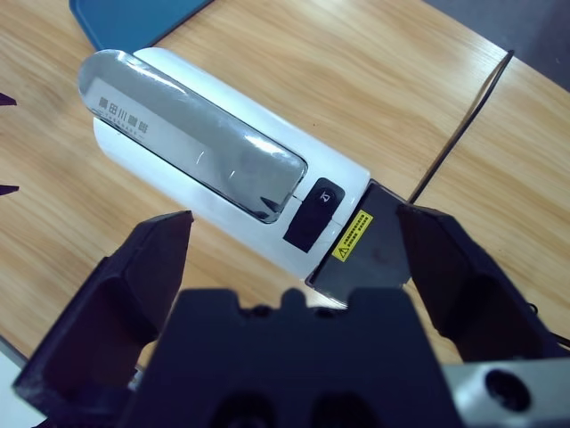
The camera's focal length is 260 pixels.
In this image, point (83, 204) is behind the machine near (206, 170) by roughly 0.234 m.
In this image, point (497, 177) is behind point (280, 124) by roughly 0.189 m.
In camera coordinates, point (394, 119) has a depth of 0.386 m.
